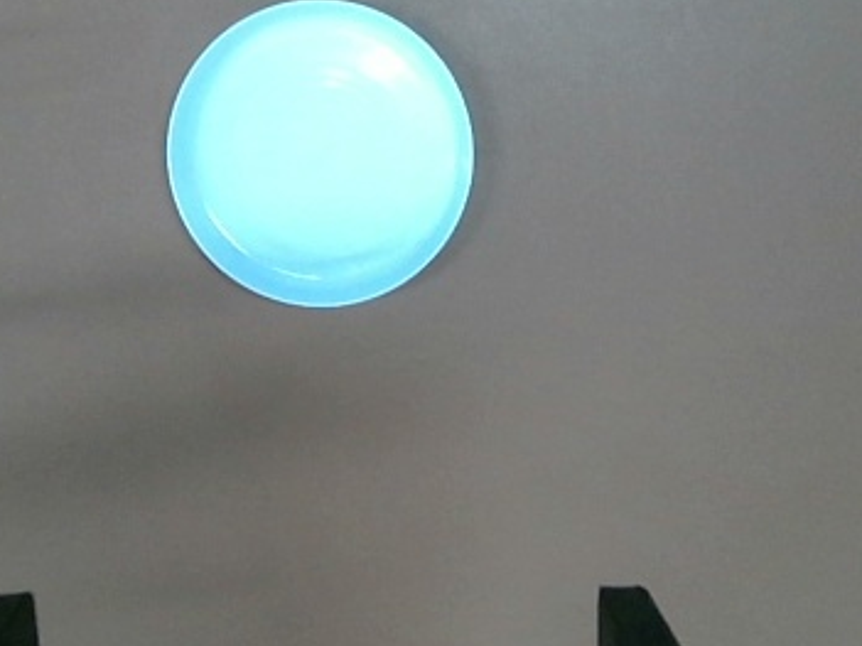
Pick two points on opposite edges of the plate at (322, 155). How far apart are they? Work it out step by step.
Actual span: about 18.6 cm
Edges: (168, 153), (472, 153)
Apparent span = 472 - 168 = 304 px
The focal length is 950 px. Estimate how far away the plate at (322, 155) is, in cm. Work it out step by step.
Distance from the camera = focal length * actual span / apparent span = 950 * 18.6 / 304 = 58.1 cm
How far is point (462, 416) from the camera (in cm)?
61.7
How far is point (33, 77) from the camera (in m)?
0.584
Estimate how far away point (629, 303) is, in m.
0.601
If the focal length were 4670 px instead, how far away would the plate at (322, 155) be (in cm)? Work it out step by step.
Distance from the camera = focal length * actual span / apparent span = 4670 * 18.6 / 304 = 285.7 cm
